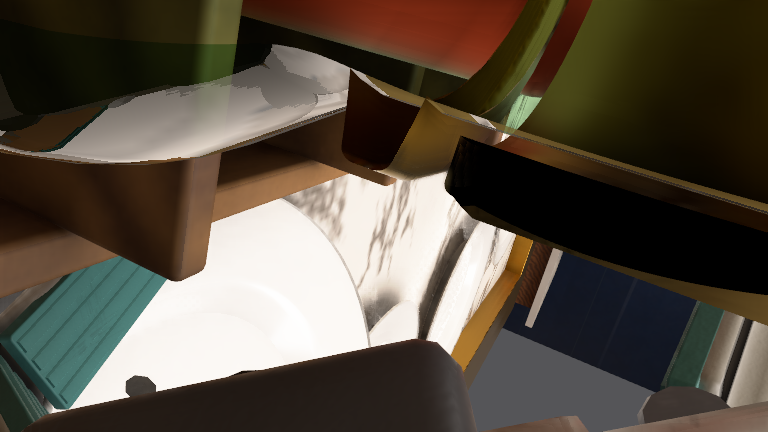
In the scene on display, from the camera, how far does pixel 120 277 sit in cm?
15.0

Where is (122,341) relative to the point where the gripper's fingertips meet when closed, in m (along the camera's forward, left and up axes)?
(0.021, 0.083, -0.057)

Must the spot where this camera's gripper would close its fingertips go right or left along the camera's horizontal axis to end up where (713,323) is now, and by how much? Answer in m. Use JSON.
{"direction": "right", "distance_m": 0.051}

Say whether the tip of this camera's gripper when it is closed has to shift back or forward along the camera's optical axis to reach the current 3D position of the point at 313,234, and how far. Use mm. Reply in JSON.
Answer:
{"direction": "forward", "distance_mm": 94}

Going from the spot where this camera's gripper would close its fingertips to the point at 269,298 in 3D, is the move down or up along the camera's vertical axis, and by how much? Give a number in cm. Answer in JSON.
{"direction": "down", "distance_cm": 5.0}

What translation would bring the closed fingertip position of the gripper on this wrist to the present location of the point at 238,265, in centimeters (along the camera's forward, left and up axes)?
(5.4, 5.2, -3.4)

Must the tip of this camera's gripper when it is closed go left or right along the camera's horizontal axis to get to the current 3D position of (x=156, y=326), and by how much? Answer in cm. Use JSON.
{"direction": "left", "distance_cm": 7.7}

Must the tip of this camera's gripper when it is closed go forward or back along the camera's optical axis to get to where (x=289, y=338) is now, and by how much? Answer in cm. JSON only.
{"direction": "forward", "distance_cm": 9.8}

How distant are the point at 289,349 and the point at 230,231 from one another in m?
0.081

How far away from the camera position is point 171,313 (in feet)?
0.685

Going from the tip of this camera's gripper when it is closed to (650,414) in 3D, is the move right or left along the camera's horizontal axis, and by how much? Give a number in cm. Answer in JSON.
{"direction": "right", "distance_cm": 3.1}

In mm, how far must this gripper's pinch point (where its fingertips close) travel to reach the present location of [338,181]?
145

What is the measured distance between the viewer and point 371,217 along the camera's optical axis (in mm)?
384

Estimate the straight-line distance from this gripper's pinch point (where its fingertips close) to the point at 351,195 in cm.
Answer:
16.7

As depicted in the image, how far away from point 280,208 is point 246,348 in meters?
0.064

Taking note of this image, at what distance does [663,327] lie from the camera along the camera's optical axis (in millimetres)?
5453

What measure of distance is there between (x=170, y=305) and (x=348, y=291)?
0.110 metres

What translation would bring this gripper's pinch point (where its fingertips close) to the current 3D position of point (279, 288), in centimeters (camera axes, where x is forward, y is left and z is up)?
(7.8, 4.1, -4.6)

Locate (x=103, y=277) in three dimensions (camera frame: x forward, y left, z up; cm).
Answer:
(14.5, 7.1, -1.6)

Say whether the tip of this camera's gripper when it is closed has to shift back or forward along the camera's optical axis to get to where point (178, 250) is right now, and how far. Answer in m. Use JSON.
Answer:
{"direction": "back", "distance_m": 0.081}
